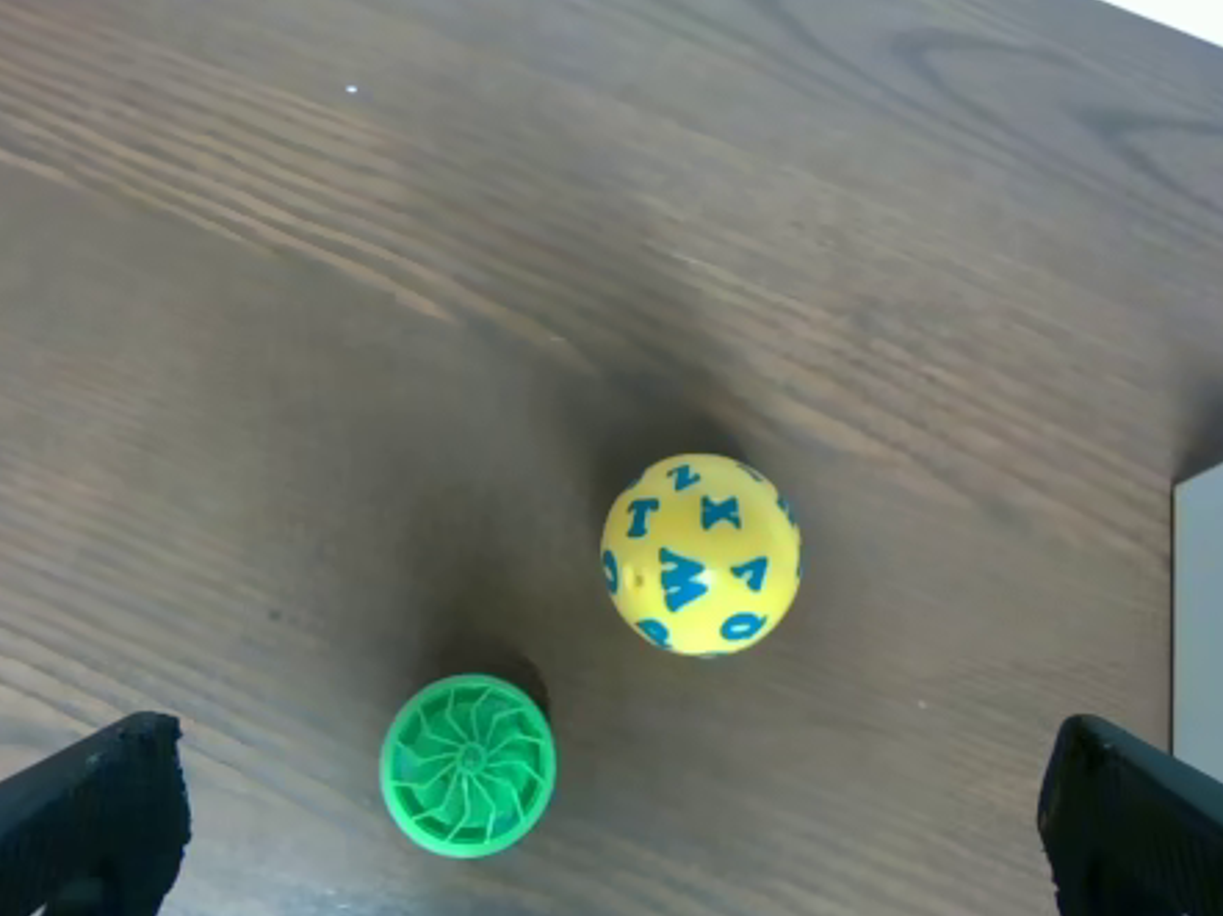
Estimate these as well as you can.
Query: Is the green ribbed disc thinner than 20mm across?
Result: no
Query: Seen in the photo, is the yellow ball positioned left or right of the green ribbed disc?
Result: right
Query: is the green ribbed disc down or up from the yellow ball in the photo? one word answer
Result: down
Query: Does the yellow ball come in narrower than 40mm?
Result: no
